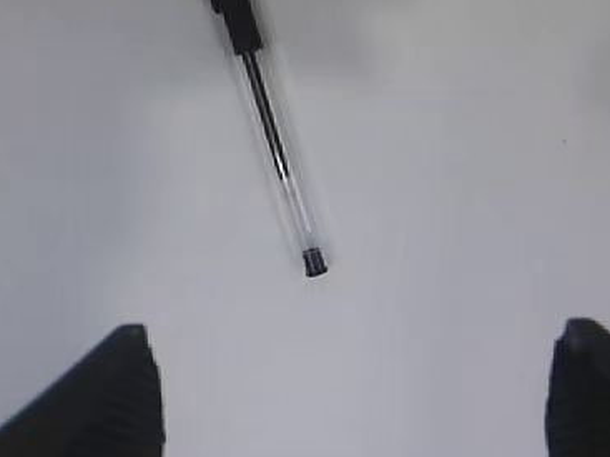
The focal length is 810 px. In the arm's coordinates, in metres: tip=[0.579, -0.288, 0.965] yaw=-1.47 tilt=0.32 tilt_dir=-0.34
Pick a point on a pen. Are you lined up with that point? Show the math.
Pen: at (246, 58)
Spot straight below the gripper: (272, 180)
Offset right in the image ≈ -0.009 m
Offset up in the image ≈ 0.043 m
Image right, in the arm's axes = (cos(yaw), sin(yaw)) = (cos(-1.47), sin(-1.47)) = (0.101, -0.995)
Image up, in the arm's axes = (-sin(yaw), cos(yaw)) = (0.995, 0.101)
Move = offset right * image right + offset up * image up = -0.009 * (0.101, -0.995) + 0.043 * (0.995, 0.101) = (0.042, 0.013) m
New position = tip + move = (0.579, -0.288) + (0.042, 0.013) = (0.621, -0.275) m
Length of the move = sqrt(0.042^2 + 0.013^2) = 0.044 m
Lined up (within 0.02 m)? 0.044 >= 0.02, so no
